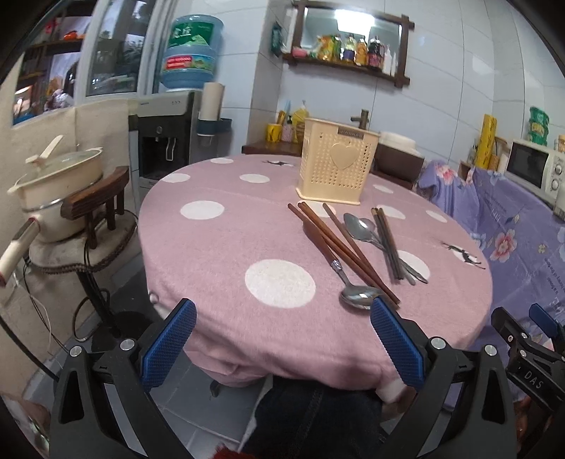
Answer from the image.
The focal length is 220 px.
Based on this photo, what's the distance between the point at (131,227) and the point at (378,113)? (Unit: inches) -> 54.5in
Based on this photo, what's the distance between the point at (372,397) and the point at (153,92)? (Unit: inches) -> 54.2in
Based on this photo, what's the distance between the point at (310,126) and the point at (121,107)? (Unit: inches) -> 36.6in
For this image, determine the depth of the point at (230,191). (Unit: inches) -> 15.9in
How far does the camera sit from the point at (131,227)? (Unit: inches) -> 19.1in
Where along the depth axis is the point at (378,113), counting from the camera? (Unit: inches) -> 42.8in
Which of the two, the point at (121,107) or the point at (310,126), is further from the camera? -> the point at (121,107)
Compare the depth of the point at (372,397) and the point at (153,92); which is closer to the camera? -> the point at (372,397)
